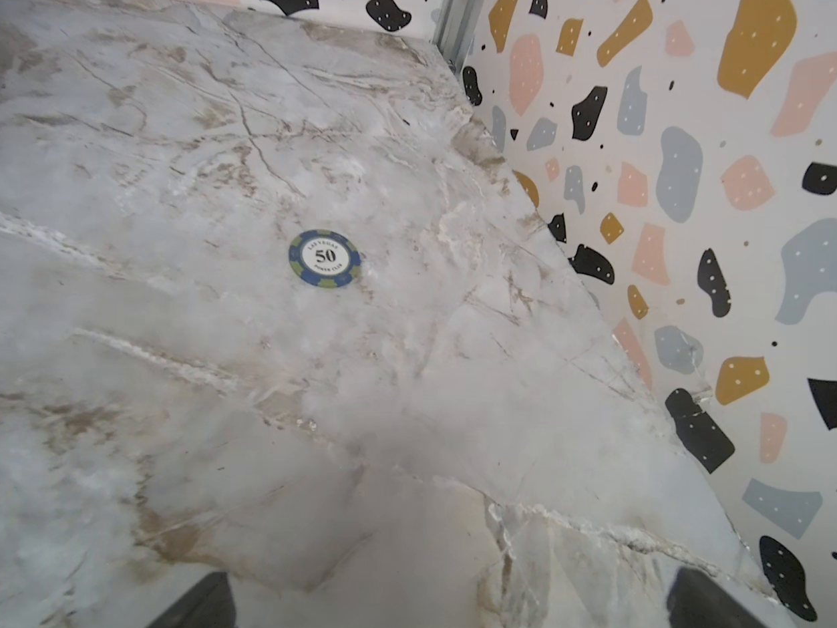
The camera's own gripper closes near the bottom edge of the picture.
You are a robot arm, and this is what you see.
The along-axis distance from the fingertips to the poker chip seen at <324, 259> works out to 19.0 centimetres.
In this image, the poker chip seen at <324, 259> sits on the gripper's left.
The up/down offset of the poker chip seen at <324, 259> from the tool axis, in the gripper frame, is 1.0 centimetres up.
